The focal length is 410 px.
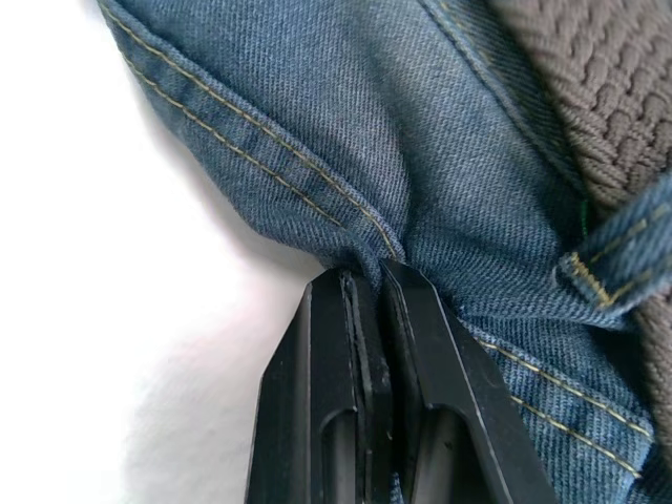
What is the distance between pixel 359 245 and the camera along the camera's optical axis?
87mm

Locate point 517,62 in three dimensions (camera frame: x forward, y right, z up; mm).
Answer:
(85, 38, 39)

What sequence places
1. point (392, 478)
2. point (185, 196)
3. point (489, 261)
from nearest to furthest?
point (392, 478) < point (489, 261) < point (185, 196)

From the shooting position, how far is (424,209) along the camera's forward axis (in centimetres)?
9.3

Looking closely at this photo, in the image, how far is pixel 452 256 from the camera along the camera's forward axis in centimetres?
9.1

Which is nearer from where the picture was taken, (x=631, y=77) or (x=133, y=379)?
(x=631, y=77)

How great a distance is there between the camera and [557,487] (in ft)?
0.258

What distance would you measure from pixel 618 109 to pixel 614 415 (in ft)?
0.185

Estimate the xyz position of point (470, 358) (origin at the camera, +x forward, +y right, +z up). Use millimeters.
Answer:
(63, 21, -16)

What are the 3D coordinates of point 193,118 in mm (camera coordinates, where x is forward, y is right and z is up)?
(97, -33, 31)

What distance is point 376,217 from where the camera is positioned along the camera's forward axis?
9.0 cm

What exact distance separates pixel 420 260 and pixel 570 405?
0.135ft

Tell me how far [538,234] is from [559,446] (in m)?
0.041

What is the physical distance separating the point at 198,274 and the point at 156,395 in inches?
1.28

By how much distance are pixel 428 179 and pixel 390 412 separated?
52 mm

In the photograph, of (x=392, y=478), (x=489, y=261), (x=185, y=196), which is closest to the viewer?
(x=392, y=478)

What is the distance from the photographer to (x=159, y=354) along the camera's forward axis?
0.107 metres

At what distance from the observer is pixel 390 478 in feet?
0.206

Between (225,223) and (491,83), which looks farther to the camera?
(225,223)

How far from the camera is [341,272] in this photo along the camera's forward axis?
0.278 ft

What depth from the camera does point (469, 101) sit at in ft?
0.285

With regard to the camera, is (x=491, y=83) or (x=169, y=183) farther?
(x=169, y=183)

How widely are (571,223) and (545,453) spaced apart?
44 mm
